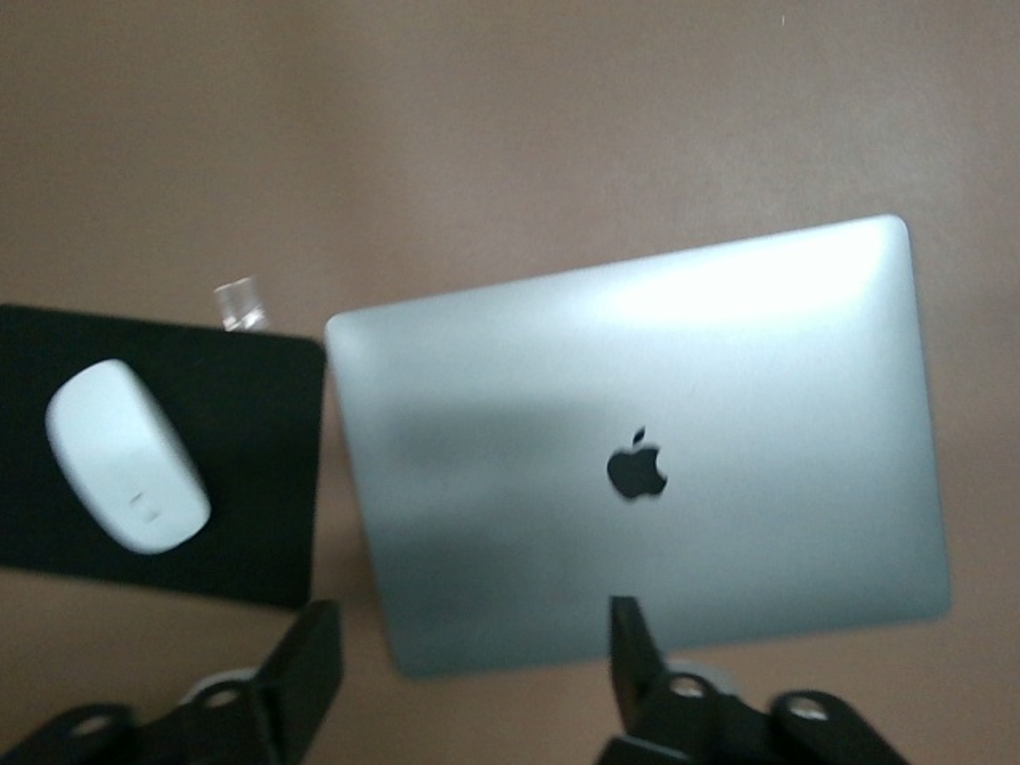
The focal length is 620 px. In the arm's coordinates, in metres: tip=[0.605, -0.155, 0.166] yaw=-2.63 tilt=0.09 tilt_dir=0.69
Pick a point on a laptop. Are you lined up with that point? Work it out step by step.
Laptop: pixel (689, 431)
Where the gripper would land: (525, 471)
Gap right in the picture ≈ 0.087 m
Gap up in the picture ≈ 0.021 m
Picture right, in the arm's axes = (cos(yaw), sin(yaw)) = (cos(-2.63), sin(-2.63)) = (-0.872, -0.490)
Picture up, in the arm's axes = (-sin(yaw), cos(yaw)) = (0.490, -0.872)
Move = gap right × picture right + gap up × picture up = 0.087 × (-0.872, -0.490) + 0.021 × (0.490, -0.872) = (-0.066, -0.061) m
Goal = tip + move = (0.605, -0.155) + (-0.066, -0.061) = (0.539, -0.216) m
Distance to move = √((-0.066)² + (-0.061)²) = 0.090 m
Lined up (within 0.02 m)? 0.090 ≥ 0.02, so no
